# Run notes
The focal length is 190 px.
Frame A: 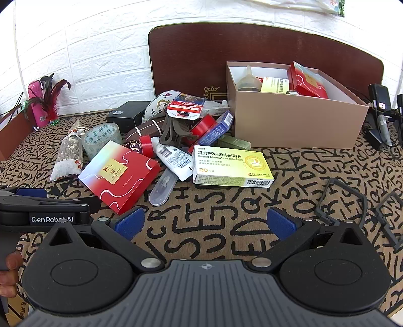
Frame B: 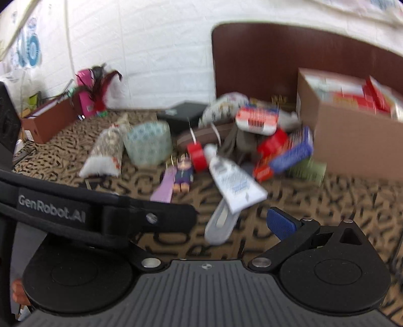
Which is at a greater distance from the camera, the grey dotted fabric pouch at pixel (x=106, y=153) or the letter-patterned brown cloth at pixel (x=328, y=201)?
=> The grey dotted fabric pouch
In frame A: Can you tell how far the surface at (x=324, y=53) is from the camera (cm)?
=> 44.6 cm
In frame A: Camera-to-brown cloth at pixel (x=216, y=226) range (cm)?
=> 23.8 cm
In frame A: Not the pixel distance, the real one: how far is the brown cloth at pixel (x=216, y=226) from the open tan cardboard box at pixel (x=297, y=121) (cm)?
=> 24.6 cm
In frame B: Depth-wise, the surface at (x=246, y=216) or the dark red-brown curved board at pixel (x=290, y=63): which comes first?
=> The surface at (x=246, y=216)
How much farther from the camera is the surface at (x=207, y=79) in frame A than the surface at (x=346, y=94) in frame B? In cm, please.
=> 25.9 cm
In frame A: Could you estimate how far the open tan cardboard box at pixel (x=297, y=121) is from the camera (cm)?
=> 32.5 cm
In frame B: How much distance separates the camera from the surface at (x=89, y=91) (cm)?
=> 54.1 cm
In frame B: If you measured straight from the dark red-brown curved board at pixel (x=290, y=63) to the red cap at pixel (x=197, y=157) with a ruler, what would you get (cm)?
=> 36.1 cm
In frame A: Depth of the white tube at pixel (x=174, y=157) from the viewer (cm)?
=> 32.3 cm
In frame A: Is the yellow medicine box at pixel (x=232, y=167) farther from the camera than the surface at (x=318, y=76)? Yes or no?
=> No
